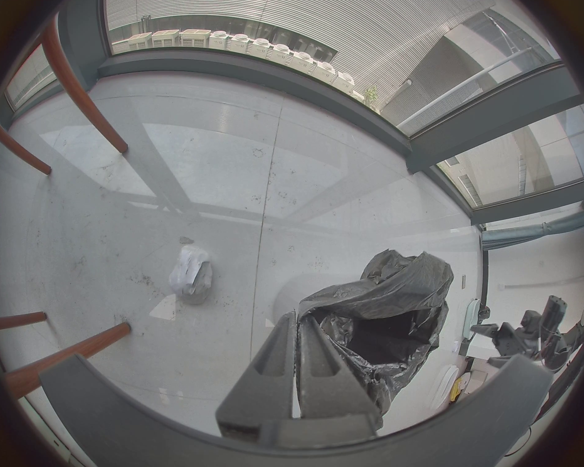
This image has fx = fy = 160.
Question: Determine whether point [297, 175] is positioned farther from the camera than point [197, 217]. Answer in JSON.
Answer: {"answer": true}

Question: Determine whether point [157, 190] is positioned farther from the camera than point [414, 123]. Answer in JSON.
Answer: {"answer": false}

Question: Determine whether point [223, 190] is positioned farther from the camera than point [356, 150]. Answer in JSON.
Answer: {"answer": false}

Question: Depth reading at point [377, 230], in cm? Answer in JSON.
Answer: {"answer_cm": 49.7}

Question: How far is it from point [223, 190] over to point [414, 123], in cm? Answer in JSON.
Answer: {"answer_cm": 85.2}

